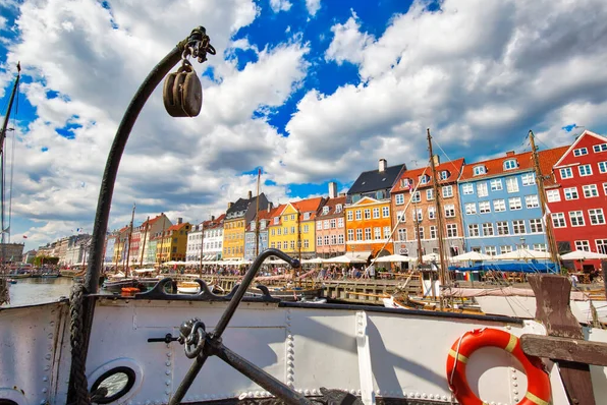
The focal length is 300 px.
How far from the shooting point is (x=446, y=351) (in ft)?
10.6

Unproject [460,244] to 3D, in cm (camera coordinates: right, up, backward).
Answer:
(1747, -471, -3378)

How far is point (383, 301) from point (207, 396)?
59.9 ft

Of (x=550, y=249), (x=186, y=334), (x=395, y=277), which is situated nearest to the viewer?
(x=186, y=334)

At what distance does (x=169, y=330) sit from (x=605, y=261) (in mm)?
5403

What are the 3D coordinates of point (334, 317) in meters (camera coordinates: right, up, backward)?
(0.32, -1.21, -3.18)

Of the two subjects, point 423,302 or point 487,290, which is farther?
point 423,302

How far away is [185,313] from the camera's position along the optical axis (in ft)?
8.88

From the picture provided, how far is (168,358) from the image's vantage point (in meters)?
2.62

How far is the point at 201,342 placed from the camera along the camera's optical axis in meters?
1.42

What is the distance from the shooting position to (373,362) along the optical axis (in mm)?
3122

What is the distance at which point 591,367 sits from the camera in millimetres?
3045

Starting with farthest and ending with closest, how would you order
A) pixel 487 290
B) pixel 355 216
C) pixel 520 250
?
pixel 355 216 → pixel 520 250 → pixel 487 290

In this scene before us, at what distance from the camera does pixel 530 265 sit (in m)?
24.5

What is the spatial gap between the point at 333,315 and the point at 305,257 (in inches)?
1679

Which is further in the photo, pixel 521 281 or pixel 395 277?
pixel 395 277

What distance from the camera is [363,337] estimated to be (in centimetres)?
310

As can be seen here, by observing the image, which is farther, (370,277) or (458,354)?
(370,277)

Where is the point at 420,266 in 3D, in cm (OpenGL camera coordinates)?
(880, -482, -2295)

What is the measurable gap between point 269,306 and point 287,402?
64.9 inches

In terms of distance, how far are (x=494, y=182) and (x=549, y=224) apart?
70.1ft

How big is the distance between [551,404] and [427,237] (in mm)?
34498

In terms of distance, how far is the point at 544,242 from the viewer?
2931 cm
